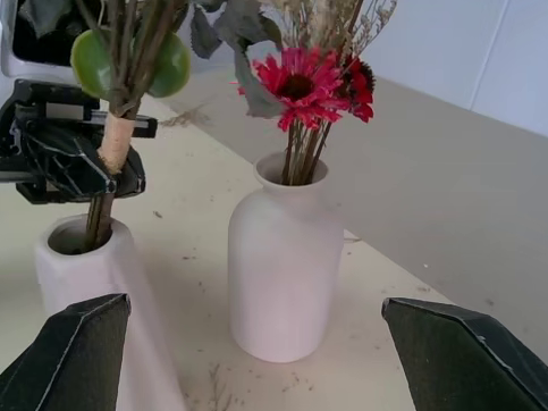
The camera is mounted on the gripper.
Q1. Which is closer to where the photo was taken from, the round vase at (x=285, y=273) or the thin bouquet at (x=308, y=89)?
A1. The thin bouquet.

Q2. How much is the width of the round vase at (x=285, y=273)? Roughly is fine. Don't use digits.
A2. Seven centimetres.

